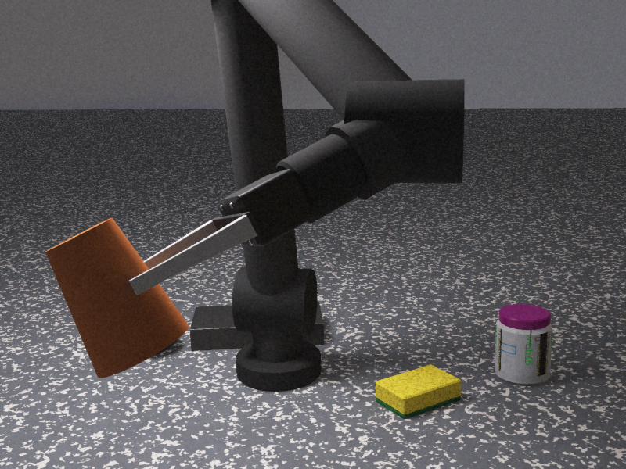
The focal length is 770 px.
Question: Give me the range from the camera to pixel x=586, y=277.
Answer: Approx. 160.3 centimeters

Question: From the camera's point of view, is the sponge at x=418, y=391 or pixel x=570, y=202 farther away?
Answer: Pixel x=570, y=202

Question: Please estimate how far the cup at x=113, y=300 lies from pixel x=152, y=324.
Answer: Approx. 3.6 centimeters

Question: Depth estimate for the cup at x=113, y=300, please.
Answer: Approx. 60.5 centimeters

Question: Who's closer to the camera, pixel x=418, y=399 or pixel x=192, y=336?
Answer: Pixel x=418, y=399

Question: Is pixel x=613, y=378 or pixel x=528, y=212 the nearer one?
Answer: Pixel x=613, y=378

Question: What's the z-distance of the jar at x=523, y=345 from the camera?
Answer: Approx. 109.4 centimeters

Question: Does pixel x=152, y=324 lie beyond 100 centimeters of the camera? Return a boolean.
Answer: False

